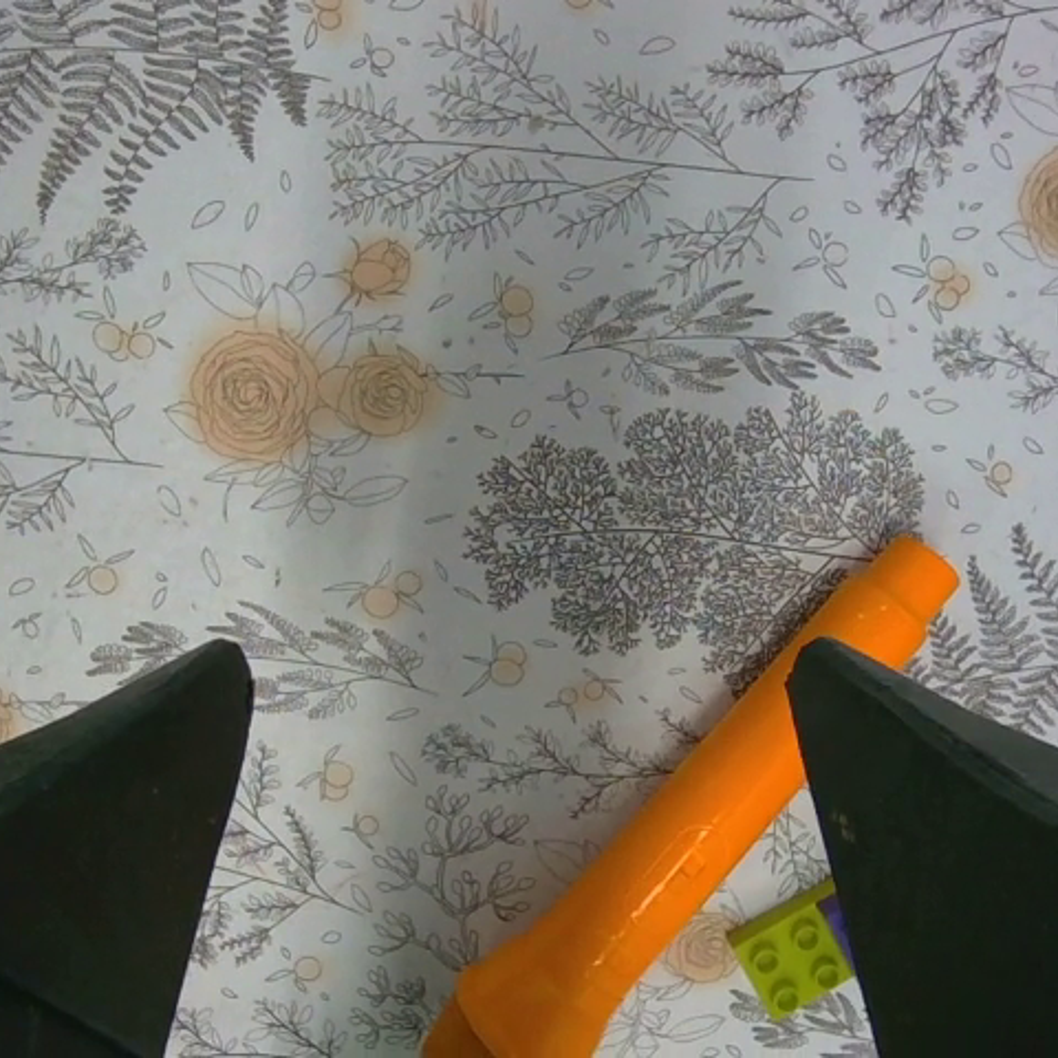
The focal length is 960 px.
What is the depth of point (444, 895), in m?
0.33
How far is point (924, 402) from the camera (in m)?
0.32
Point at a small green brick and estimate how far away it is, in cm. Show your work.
Pixel: (790, 948)
Edges: (777, 907), (824, 994)
Size in pixels = sqrt((824 - 777)^2 + (994 - 907)^2) = 99 px
Real size ≈ 3.3 cm
Distance from the camera = focal length * real size / size in pixels = 960 * 3.3 / 99 = 32.0 cm
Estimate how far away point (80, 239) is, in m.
0.30
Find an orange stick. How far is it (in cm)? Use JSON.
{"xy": [684, 840], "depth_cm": 30.4}
